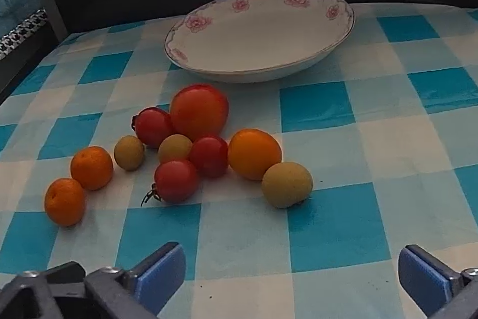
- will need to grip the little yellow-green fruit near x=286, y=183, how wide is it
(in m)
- 0.031 metres
